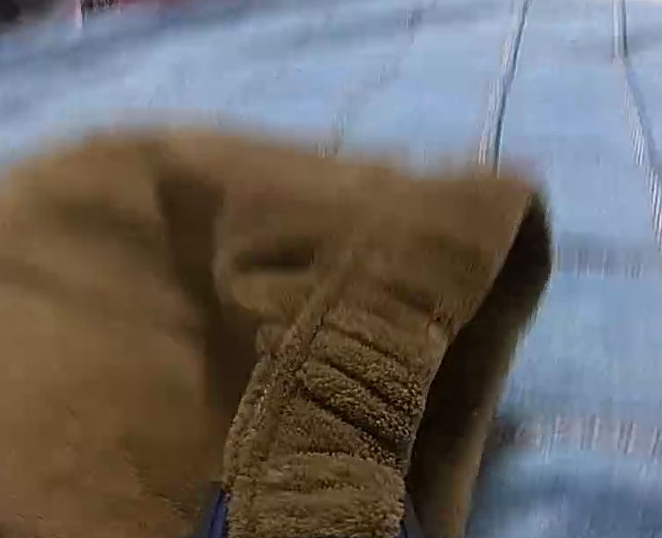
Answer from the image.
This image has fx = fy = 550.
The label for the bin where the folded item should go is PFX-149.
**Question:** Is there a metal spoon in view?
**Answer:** No, there is no metal spoon in view.

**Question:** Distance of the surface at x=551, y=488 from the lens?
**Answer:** approx. 18.3 cm

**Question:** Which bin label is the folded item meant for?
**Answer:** The folded item is meant for the bin labelled PFX-149.

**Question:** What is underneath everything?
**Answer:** A light blue fabric with stitched lines, like a bedspread, lies underneath.

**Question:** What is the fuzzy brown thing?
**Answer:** It is a piece of soft, fuzzy fabric with a gathered band, possibly a garment.

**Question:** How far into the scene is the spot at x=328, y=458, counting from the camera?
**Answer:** approx. 11.2 cm

